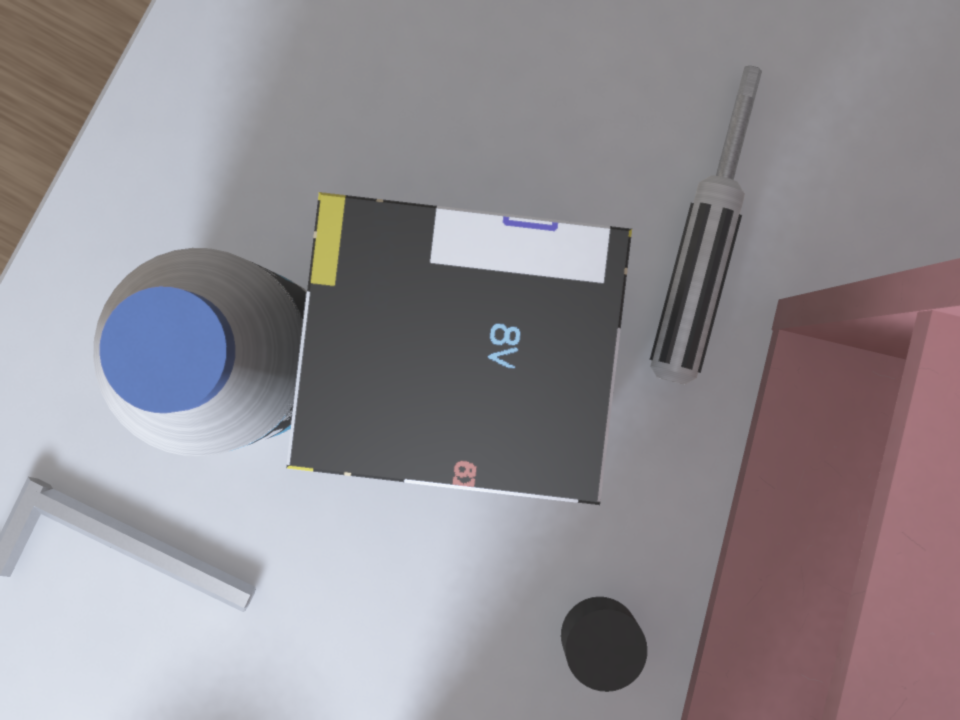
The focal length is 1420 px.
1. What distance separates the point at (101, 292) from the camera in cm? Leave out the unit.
47.1
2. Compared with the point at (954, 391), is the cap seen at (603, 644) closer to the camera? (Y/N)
N.
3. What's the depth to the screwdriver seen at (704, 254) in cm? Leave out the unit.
45.5
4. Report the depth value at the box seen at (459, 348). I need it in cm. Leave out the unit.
35.1
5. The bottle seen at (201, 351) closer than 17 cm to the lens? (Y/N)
N.
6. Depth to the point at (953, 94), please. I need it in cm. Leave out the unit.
47.2
